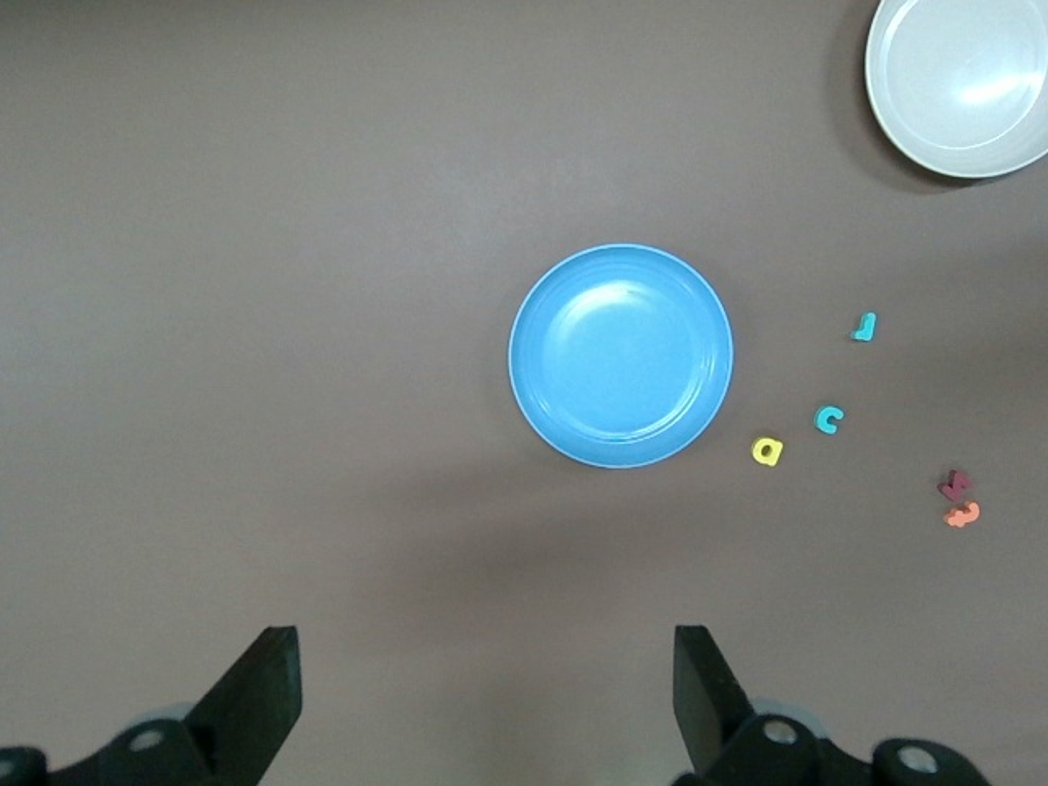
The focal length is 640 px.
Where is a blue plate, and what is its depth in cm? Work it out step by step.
Pixel: (623, 356)
Edges: (508, 356), (734, 356)
Span in the image = 734 - 508 = 226 px
True span ~ 19.8 cm
Depth = focal length * true span / span in the image = 640 * 19.8 / 226 = 56.1 cm
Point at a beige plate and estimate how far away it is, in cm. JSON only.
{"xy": [960, 81], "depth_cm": 54.1}
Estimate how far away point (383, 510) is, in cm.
60.1
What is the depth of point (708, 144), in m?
0.553
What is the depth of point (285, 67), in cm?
54.3
